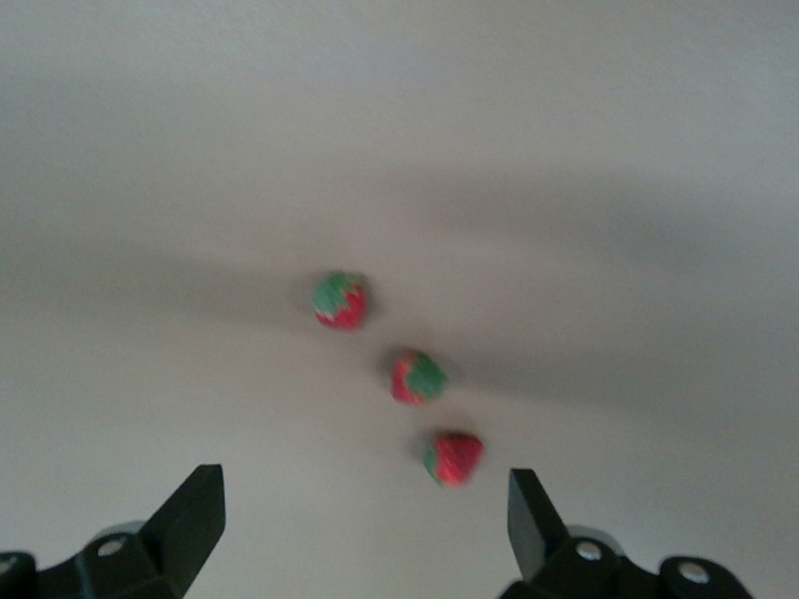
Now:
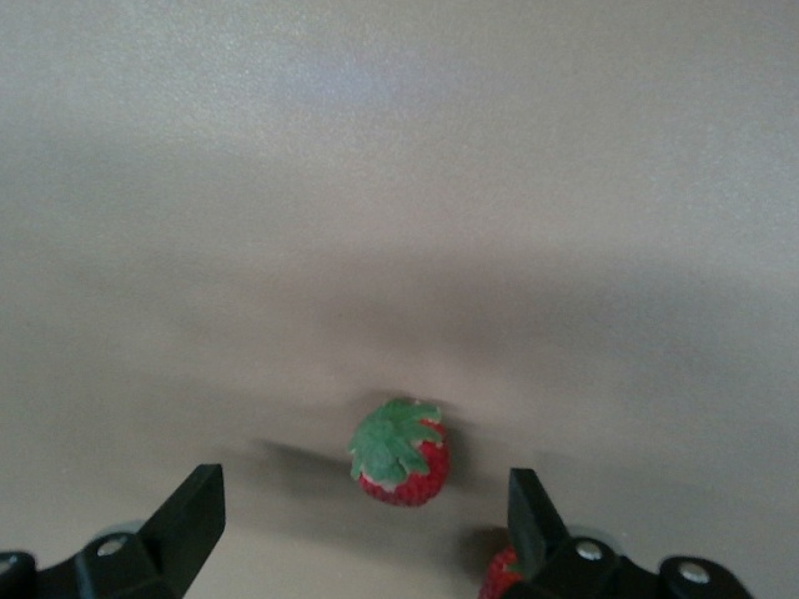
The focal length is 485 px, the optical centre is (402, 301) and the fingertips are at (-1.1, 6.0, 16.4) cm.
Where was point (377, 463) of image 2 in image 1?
[323, 304]
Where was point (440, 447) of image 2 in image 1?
[357, 296]
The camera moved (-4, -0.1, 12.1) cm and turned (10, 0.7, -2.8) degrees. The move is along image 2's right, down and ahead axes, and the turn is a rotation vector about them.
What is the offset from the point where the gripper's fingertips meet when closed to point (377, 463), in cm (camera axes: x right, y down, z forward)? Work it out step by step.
In image 1: (323, 304)
Lens distortion: small
Corrected for the turn = (323, 304) rotated by (-10, -0.7, 2.8) degrees = (313, 386)
Disparity in y = 386 - 463 = -77 px
Pixels from centre = 386 - 301 = 85 px
Depth = (focal length · move down - pixels from centre · move ahead) / disparity = (485 · (-0.1) - 85 · 12.1) / (-77) = (-48.5 - 1028.5) / (-77) = -1077 / (-77) = 14.0 cm
Right of the camera = (x - centre x) · depth / focal length = (377 - 402) · 14.0 / 485 = -0.7 cm
Down from the camera = (y - centre y) · depth / focal length = (463 - 301) · 14.0 / 485 = 4.7 cm
From the fingertips = (right, down, depth) - fingertips = (-0.7, 4.7, 14.0) - (-1.1, 6.0, 16.4) = (0.4, -1.3, -2.4) cm
Between the fingers? maybe
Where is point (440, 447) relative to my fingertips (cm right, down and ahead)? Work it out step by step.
In image 1: (357, 296)
Lens distortion: small
Corrected for the turn = (357, 296) rotated by (-10, -0.7, 2.8) degrees = (349, 379)
Disparity in x = 349 - 440 = -91 px
Pixels from centre = 349 - 402 = -53 px
Depth = (focal length · move right - pixels from centre · move ahead) / disparity = (485 · (-4) - (-53) · 12.1) / (-91) = (-1940 - (-641.3)) / (-91) = -1298.7 / (-91) = 14.3 cm
Right of the camera = (x - centre x) · depth / focal length = (440 - 402) · 14.3 / 485 = 1.1 cm
Down from the camera = (y - centre y) · depth / focal length = (447 - 301) · 14.3 / 485 = 4.3 cm
From the fingertips = (right, down, depth) - fingertips = (1.1, 4.3, 14.3) - (-1.1, 6.0, 16.4) = (2.2, -1.7, -2.1) cm
Between the fingers? no
